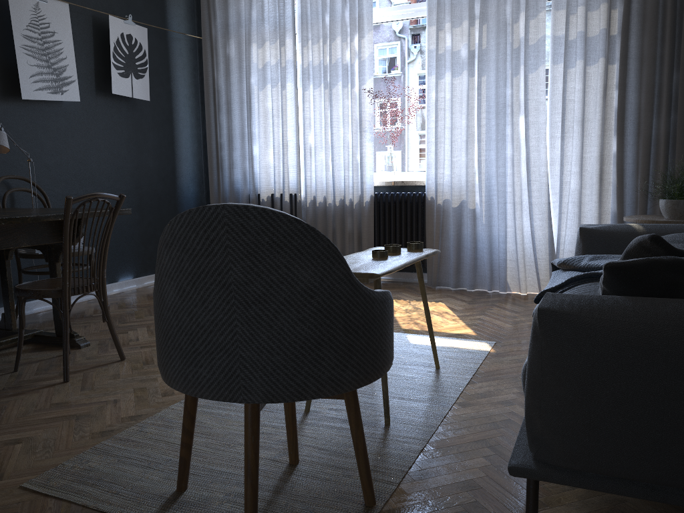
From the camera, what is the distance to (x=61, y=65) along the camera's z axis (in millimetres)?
4041

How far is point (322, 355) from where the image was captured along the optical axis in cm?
135

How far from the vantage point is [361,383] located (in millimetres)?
1434

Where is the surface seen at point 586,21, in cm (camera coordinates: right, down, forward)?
(164, -164, 397)

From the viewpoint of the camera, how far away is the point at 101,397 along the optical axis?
2.39m

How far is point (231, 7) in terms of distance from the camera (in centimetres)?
513

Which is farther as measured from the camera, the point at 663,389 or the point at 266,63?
the point at 266,63

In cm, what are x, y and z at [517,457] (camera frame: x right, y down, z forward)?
(40, 44, 135)

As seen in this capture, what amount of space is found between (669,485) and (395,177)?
3.88 metres

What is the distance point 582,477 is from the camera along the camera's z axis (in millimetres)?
1264

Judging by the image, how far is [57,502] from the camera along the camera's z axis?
161cm

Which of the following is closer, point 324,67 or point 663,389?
point 663,389

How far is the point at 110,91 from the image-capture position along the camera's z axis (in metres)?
4.57

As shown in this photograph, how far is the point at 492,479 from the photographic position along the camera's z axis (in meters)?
1.69

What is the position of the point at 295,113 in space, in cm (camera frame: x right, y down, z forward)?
(-39, -128, 498)

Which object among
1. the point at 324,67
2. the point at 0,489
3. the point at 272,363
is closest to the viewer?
the point at 272,363

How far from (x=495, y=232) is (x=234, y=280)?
345cm

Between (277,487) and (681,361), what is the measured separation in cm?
108

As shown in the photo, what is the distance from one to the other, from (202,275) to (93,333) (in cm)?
243

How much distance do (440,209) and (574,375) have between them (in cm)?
342

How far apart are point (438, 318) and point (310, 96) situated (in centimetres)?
231

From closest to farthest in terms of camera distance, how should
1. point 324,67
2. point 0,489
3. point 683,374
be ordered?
1. point 683,374
2. point 0,489
3. point 324,67
